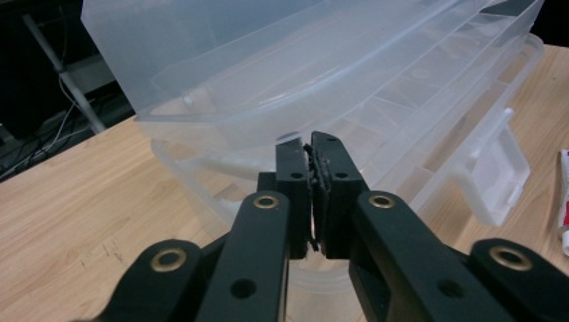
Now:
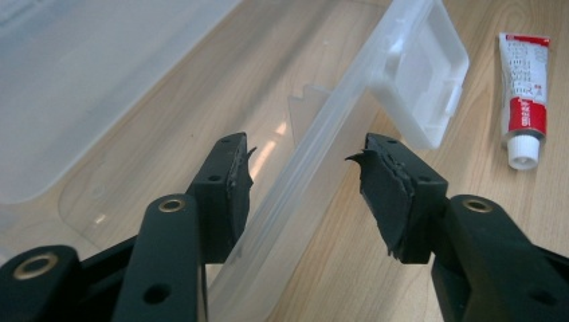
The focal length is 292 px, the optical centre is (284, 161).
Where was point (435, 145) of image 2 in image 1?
[497, 224]
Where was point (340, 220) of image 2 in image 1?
hidden
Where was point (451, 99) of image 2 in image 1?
[512, 193]
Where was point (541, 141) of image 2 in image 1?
out of view
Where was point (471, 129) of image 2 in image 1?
[531, 220]
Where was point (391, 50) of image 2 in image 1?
[471, 155]
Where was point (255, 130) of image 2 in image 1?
hidden
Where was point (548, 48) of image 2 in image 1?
out of view
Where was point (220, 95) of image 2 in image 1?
hidden
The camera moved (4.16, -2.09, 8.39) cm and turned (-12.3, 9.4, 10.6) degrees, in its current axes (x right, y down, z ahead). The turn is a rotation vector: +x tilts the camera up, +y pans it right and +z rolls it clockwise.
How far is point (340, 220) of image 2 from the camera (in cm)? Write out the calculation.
Match in image 1: hidden, so can't triangulate
Estimated depth ≈ 17.6 cm
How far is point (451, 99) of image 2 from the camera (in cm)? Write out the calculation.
Match in image 1: (512, 193)
Lens distortion: small
With the camera's turn undone = (512, 193) rotated by (12.3, -9.4, -10.6) degrees = (442, 96)
Shift in x = 442 - 451 = -9 px, too small to triangulate
Estimated depth ≈ 14.6 cm
